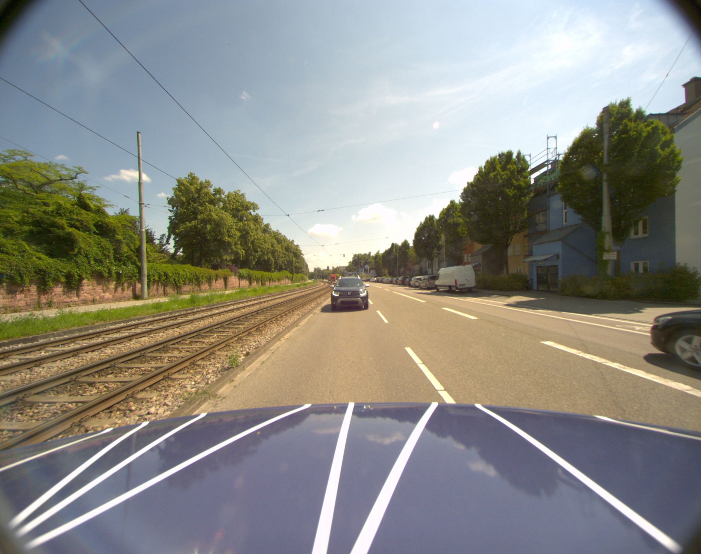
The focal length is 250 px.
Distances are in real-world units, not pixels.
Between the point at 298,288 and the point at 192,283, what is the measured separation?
628 inches

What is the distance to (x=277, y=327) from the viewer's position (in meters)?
8.65

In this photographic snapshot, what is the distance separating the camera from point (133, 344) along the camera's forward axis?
694 centimetres

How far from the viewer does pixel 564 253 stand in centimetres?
1793

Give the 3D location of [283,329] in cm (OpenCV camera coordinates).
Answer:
(-229, 165, 828)

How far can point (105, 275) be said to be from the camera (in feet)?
48.0

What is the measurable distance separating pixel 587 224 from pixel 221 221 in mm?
35485

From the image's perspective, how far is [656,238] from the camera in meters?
14.4

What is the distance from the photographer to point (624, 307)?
11956 mm

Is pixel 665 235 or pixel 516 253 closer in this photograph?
pixel 665 235

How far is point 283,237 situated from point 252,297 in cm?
5114

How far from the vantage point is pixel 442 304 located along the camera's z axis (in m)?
13.7

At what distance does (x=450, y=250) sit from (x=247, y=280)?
3019 cm

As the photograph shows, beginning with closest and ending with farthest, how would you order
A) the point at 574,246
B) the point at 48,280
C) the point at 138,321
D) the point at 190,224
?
the point at 138,321 < the point at 48,280 < the point at 574,246 < the point at 190,224

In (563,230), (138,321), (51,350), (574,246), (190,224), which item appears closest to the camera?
(51,350)

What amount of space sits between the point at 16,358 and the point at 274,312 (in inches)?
325

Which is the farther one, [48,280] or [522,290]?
[522,290]

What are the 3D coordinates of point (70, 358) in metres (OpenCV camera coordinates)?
(-6.16, 1.72, 5.39)

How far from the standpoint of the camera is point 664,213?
45.9 feet

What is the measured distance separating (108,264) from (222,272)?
14.7m

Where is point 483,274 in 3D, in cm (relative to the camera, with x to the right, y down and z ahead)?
(1504, -61, 2804)

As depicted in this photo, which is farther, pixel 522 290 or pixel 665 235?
pixel 522 290

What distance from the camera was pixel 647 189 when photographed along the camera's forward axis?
12.2 metres
